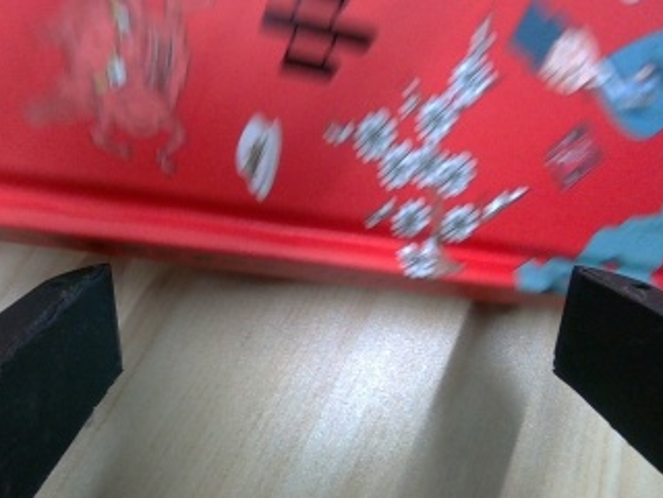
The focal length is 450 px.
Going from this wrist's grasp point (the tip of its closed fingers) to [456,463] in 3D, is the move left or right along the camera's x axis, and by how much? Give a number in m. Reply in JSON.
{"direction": "right", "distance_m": 0.026}

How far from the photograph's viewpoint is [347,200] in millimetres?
86

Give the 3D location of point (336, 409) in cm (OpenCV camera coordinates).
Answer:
(0.1, 3.5, 9.8)

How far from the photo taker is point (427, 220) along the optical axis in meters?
0.089

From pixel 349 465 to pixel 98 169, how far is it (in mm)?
77

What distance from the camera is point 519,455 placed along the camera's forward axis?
102 mm

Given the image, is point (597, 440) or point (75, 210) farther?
point (597, 440)

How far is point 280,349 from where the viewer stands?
10.0 centimetres

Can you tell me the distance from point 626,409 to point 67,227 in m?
0.099

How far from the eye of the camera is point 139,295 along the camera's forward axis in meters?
0.098

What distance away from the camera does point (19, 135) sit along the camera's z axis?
7.4 centimetres

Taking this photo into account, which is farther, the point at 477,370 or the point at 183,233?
the point at 477,370

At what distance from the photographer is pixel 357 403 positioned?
0.326 feet

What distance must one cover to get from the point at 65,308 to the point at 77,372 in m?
0.011

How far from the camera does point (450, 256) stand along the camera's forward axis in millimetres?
90

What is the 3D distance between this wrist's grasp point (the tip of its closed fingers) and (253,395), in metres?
0.035

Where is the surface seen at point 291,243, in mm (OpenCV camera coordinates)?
(-8, -1, 85)

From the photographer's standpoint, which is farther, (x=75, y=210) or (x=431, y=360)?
(x=431, y=360)

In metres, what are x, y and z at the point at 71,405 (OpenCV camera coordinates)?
(-0.039, 0.024, 0.065)

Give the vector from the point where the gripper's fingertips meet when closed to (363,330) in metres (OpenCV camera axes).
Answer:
(0.007, 0.011, -0.009)

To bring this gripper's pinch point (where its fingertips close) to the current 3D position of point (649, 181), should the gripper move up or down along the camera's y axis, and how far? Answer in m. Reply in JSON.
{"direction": "up", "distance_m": 0.021}

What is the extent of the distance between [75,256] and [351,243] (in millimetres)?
56

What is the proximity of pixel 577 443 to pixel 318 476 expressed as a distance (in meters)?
0.060

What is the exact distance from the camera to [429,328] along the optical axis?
10.8 centimetres
